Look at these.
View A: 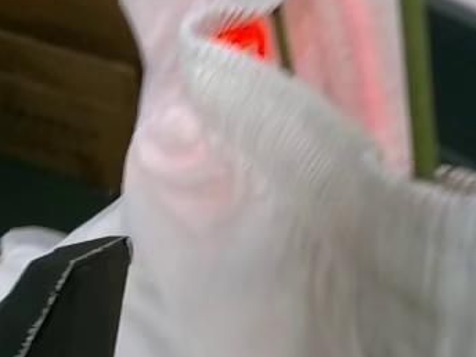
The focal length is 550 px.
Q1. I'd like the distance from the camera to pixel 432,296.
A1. Around 6.9 centimeters.

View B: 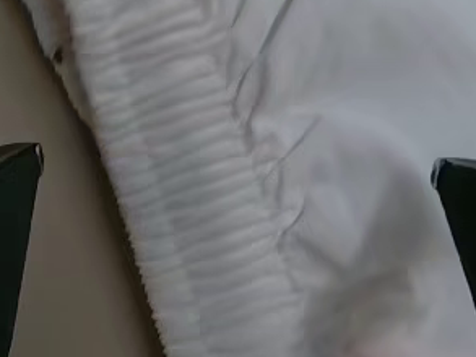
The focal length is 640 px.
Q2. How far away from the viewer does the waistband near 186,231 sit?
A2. Around 11.2 centimeters.

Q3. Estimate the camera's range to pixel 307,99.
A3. Around 12.6 centimeters.

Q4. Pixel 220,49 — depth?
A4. Around 11.5 centimeters.

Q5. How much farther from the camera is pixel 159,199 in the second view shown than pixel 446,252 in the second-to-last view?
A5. 4.4 centimeters.

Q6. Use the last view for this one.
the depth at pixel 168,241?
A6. Around 11.1 centimeters.

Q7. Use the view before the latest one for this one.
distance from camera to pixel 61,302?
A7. Around 7.0 centimeters.

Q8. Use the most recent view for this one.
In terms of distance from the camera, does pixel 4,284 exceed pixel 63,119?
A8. No.

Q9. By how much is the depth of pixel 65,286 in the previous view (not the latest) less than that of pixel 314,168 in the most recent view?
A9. 5.0 centimeters.

